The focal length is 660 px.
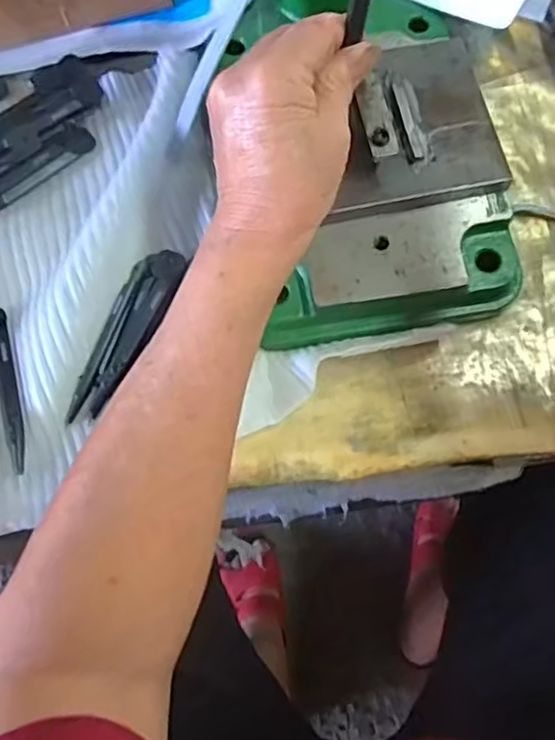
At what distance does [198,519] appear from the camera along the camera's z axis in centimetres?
27.0

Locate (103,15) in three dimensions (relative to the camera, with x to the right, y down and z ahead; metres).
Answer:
(-0.113, -0.232, 0.418)

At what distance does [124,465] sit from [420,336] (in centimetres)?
17.2

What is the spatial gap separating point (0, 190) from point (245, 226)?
0.624ft

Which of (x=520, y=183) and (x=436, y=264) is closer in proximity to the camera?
(x=436, y=264)

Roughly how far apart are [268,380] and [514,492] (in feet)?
0.942

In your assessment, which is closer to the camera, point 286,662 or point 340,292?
point 340,292

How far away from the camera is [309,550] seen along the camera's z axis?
862 millimetres

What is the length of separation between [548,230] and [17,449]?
1.075 ft

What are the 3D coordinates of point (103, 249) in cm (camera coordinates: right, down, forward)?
(-9.8, -7.0, 37.4)

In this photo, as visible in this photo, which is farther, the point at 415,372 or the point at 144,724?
the point at 415,372

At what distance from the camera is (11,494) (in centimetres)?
34.2

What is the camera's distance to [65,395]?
361 mm

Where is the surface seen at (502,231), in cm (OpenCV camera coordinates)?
(12.6, -7.9, 35.8)

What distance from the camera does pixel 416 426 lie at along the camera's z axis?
1.155ft

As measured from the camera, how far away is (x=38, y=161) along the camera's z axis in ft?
1.313

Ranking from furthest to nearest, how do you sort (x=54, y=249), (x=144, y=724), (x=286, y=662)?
(x=286, y=662) > (x=54, y=249) > (x=144, y=724)

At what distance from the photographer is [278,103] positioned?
264 mm

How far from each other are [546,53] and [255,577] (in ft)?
2.145

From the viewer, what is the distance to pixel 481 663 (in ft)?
1.711

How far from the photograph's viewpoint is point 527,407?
35.9cm

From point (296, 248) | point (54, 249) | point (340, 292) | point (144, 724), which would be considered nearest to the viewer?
point (144, 724)

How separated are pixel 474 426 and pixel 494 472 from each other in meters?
0.028
